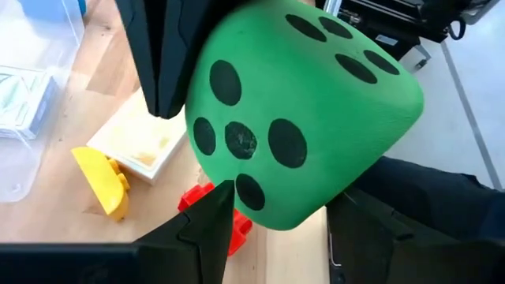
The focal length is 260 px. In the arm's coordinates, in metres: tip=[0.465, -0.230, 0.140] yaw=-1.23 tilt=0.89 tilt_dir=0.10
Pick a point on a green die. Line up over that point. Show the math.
Green die: pixel (308, 118)
Going straight down, the gripper lands at: (278, 188)
Offset right in the image ≈ -0.008 m, after correcting for the viewing angle (in raw pixels, the point is right of the landing spot)
Offset up in the image ≈ 0.004 m
Image right, in the arm's axes = (cos(yaw), sin(yaw)) = (cos(-1.23), sin(-1.23)) = (0.334, -0.942)
Image up, in the arm's axes = (-sin(yaw), cos(yaw)) = (0.942, 0.334)
Move = offset right × image right + offset up × image up = -0.008 × (0.334, -0.942) + 0.004 × (0.942, 0.334) = (0.001, 0.009) m
New position = tip + move = (0.465, -0.230) + (0.001, 0.009) = (0.466, -0.221) m
Length of the move = √(0.001² + 0.009²) = 0.009 m
Lined up before the move (within 0.02 m)? 0.009 < 0.02, so yes
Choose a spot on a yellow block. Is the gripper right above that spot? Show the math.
Yellow block: pixel (106, 177)
Going straight down, the gripper lands at: (278, 188)
Offset right in the image ≈ -0.101 m
Offset up in the image ≈ 0.040 m
Image right, in the arm's axes = (cos(yaw), sin(yaw)) = (cos(-1.23), sin(-1.23)) = (0.334, -0.942)
Image up, in the arm's axes = (-sin(yaw), cos(yaw)) = (0.942, 0.334)
Move = offset right × image right + offset up × image up = -0.101 × (0.334, -0.942) + 0.040 × (0.942, 0.334) = (0.004, 0.109) m
New position = tip + move = (0.465, -0.230) + (0.004, 0.109) = (0.469, -0.121) m
Length of the move = √(0.004² + 0.109²) = 0.109 m
Lined up (within 0.02 m)? 0.109 ≥ 0.02, so no
